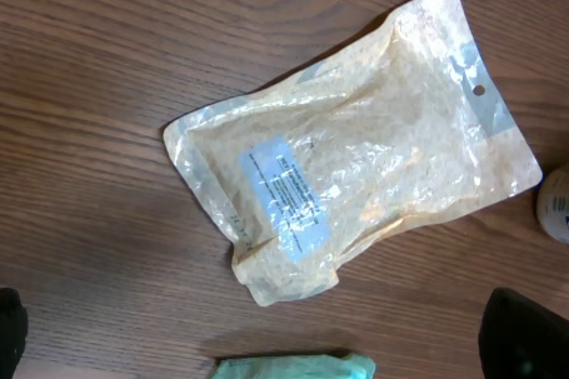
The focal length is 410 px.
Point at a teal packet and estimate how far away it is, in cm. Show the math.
Pixel: (310, 374)
Opposite edges: (214, 373), (373, 373)
Apparent span = 373 − 214 = 159 px
Physical span ≈ 11.3 cm
Depth = focal length × physical span ÷ apparent span = 410 × 11.3 ÷ 159 = 29.1 cm
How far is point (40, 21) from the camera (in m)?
0.246
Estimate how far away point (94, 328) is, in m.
0.263
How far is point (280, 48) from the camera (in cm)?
28.0
